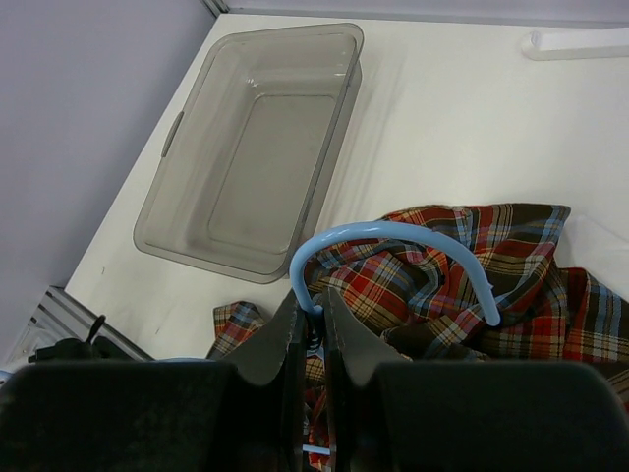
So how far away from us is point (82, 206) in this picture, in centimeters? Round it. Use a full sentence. The range from the camera to point (82, 206) is 80 centimeters.
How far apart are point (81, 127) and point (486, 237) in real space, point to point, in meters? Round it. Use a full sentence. The segment joining point (81, 127) and point (486, 237) has a length of 0.77 meters.
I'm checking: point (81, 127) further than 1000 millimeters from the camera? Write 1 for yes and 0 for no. 0
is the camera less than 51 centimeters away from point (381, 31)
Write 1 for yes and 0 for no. 0
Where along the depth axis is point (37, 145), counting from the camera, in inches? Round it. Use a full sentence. The camera sees point (37, 145) at a depth of 28 inches.
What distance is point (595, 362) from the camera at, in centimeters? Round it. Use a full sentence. Looking through the camera, point (595, 362) is about 38 centimeters away.
